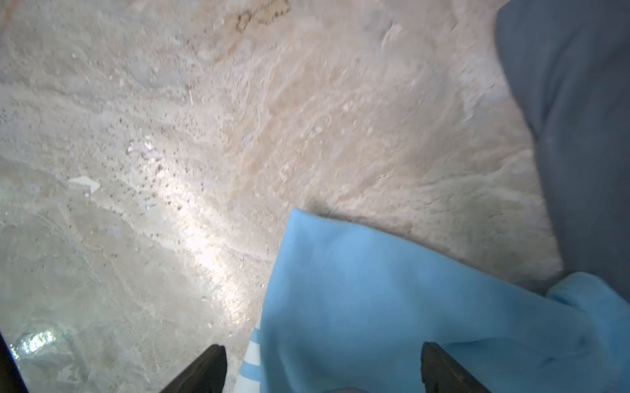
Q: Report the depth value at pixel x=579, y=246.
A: 15 centimetres
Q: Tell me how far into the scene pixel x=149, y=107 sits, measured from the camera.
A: 15 centimetres
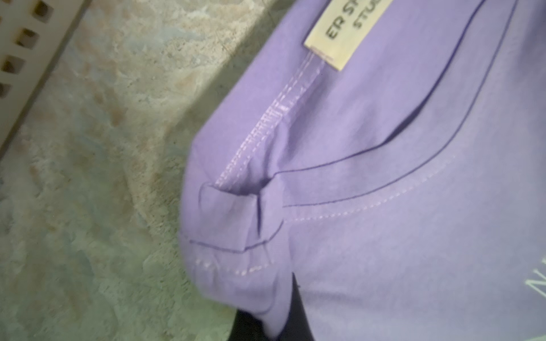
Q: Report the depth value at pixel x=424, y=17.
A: 8 centimetres
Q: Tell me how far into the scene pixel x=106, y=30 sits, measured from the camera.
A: 9 centimetres
